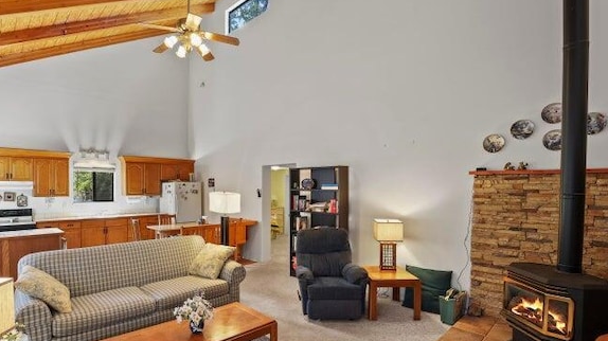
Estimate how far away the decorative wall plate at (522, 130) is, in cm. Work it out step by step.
Edge pixels: (509, 129), (535, 129)
True size ≈ 27.9 cm
Size in the image = 535 - 509 = 26 px
Focal length ≈ 330 px
Distance = focal length * true size / size in the image = 330 * 27.9 / 26 = 354.1 cm
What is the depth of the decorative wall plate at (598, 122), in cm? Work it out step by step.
Edge pixels: (594, 111), (594, 135)
True size ≈ 22.4 cm
Size in the image = 135 - 111 = 24 px
Distance = focal length * true size / size in the image = 330 * 22.4 / 24 = 308.0 cm
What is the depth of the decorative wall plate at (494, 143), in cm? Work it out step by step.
Edge pixels: (482, 143), (505, 143)
True size ≈ 27.3 cm
Size in the image = 505 - 482 = 23 px
Distance = focal length * true size / size in the image = 330 * 27.3 / 23 = 391.7 cm
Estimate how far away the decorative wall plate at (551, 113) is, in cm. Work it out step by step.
Edge pixels: (552, 102), (552, 124)
True size ≈ 22.3 cm
Size in the image = 124 - 102 = 22 px
Distance = focal length * true size / size in the image = 330 * 22.3 / 22 = 334.5 cm
